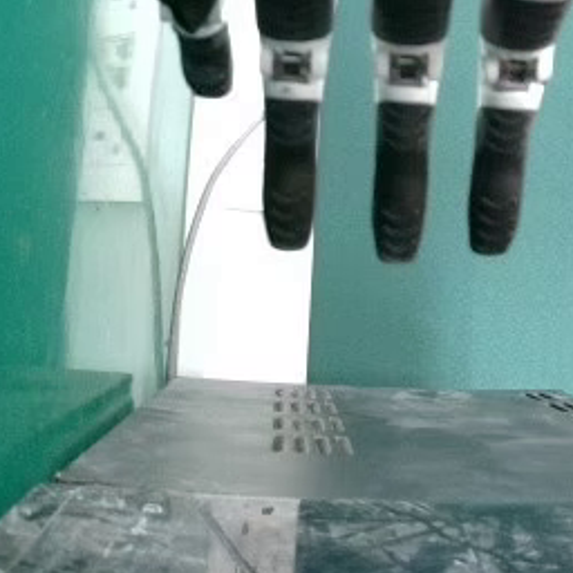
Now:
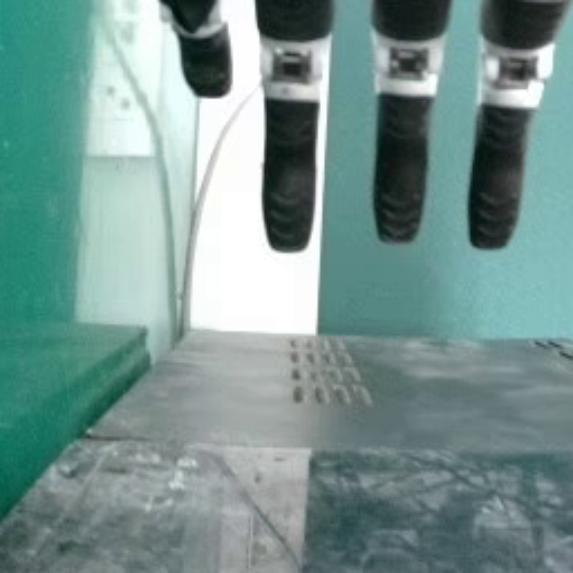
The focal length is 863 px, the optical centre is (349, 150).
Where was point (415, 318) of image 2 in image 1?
[405, 370]
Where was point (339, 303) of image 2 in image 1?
[329, 354]
